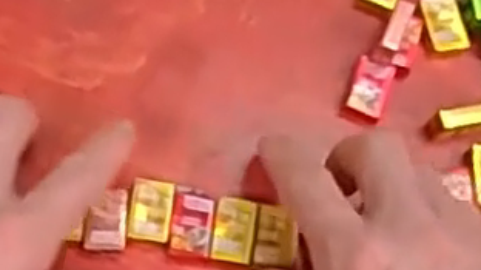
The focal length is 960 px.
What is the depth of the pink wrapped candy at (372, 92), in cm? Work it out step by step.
Endpoints: (379, 61), (360, 116)
Actual size ≈ 2.5 cm
Size in the image = √((379 - 360)² + (116 - 61)²) = 58 px
Depth = focal length · actual size / size in the image = 960 · 2.5 / 58 = 41.4 cm
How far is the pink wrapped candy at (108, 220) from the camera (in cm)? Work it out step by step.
Endpoints: (107, 190), (107, 251)
Actual size ≈ 2.4 cm
Size in the image = 251 - 190 = 61 px
Depth = focal length · actual size / size in the image = 960 · 2.4 / 61 = 37.8 cm
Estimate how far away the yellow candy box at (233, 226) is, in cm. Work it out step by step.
Endpoints: (238, 197), (229, 262)
Actual size ≈ 2.6 cm
Size in the image = √((238 - 229)² + (262 - 197)²) = 66 px
Depth = focal length · actual size / size in the image = 960 · 2.6 / 66 = 37.8 cm
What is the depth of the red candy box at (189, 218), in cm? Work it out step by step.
Endpoints: (195, 190), (186, 256)
Actual size ≈ 2.7 cm
Size in the image = √((195 - 186)² + (256 - 190)²) = 67 px
Depth = focal length · actual size / size in the image = 960 · 2.7 / 67 = 38.7 cm
